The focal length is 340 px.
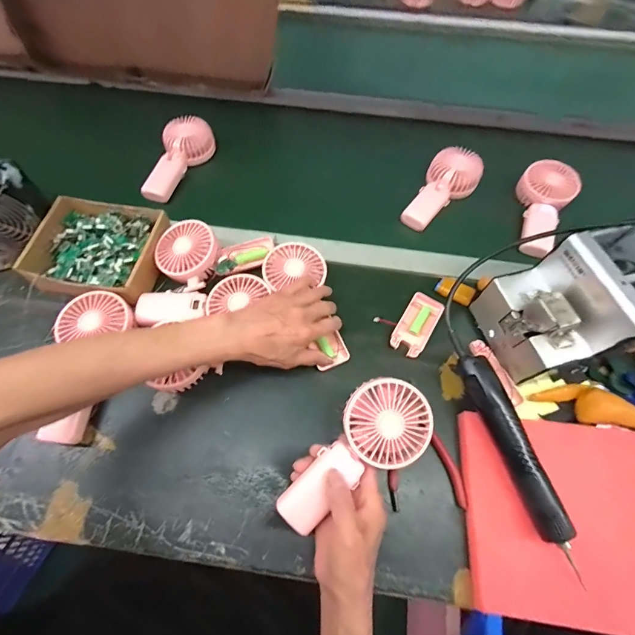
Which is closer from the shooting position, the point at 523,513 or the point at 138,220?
the point at 523,513

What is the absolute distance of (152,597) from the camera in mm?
369

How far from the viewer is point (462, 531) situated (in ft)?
1.238

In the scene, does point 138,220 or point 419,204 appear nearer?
point 138,220

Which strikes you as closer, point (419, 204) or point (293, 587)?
point (293, 587)

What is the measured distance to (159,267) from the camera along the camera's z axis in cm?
46.5

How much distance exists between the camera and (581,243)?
0.380m

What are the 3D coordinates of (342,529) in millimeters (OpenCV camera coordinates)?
(23, 197, 314)

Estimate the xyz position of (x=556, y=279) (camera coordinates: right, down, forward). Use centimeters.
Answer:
(28.2, -4.4, 40.9)

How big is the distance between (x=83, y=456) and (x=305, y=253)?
0.372m

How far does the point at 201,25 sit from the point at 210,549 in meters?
0.916

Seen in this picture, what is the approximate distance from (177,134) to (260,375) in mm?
452

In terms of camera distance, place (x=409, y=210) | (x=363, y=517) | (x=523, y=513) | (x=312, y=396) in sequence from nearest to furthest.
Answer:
(x=363, y=517) < (x=523, y=513) < (x=312, y=396) < (x=409, y=210)

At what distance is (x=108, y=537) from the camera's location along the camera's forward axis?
351 millimetres

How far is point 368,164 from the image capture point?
77.3 centimetres

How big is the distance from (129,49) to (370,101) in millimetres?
567

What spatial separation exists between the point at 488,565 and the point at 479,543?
0.020 meters

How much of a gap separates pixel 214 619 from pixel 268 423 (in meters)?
0.218

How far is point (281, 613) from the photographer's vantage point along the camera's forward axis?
382mm

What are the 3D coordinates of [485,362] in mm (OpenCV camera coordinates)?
(201, 54, 413)

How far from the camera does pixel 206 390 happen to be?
0.434 metres

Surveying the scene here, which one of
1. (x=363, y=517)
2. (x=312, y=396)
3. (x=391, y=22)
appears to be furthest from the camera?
(x=391, y=22)

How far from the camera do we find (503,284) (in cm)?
45.0
